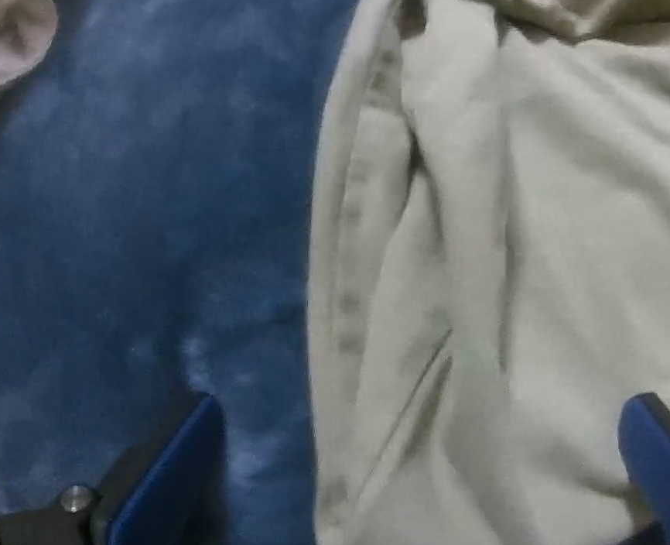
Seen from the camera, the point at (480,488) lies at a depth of 3.6 in.
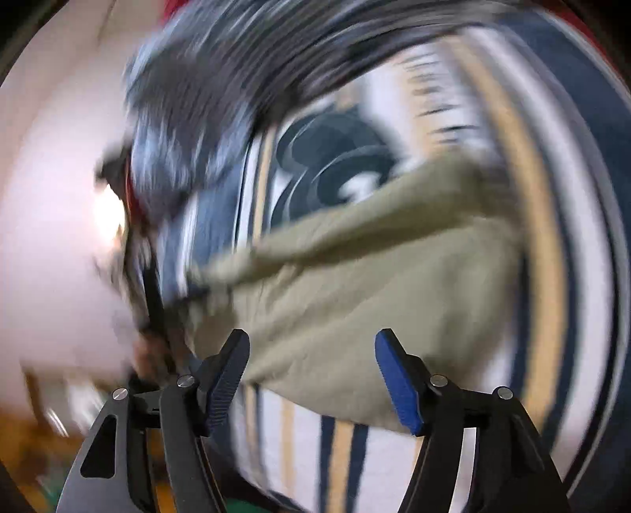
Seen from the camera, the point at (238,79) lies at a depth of 11.7 in.
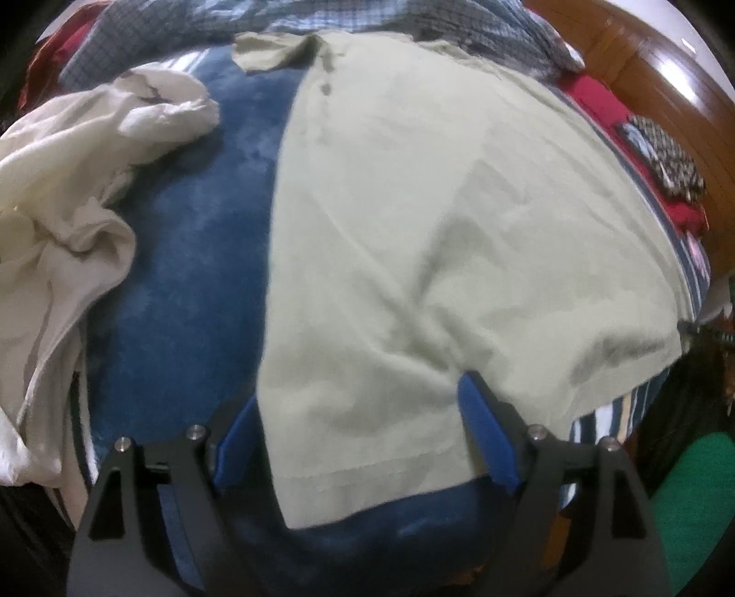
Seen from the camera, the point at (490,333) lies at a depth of 4.3 in.
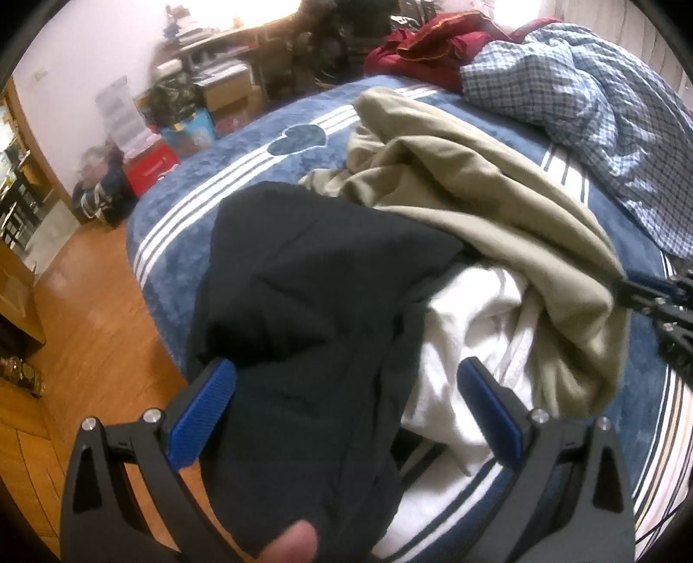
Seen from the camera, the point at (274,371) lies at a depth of 4.7 in.
